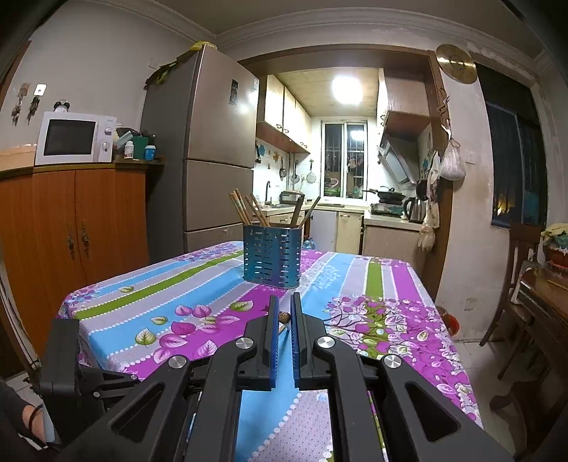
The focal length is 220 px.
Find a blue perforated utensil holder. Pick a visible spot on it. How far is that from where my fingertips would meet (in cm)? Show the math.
Where the fingertips would meet: pixel (284, 302), depth ≈ 12.9 cm
Blue perforated utensil holder: pixel (271, 251), depth ≈ 49.0 cm
Forward = object depth − fingertip depth = 49.0 − 12.9 = 36.1 cm
Right of the fingertips ≈ -2.8 cm
Down from the fingertips ≈ -1.7 cm
Straight-line distance = √(forward² + right² + down²) = √(36.1² + (-2.8)² + (-1.7)²) = 36.2 cm
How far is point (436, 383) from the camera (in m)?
0.177
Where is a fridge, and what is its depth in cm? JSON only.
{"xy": [200, 114], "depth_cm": 89.1}
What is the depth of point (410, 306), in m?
0.386
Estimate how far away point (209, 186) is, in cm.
105.5
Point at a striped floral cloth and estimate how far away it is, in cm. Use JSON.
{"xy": [190, 304], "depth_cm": 39.4}
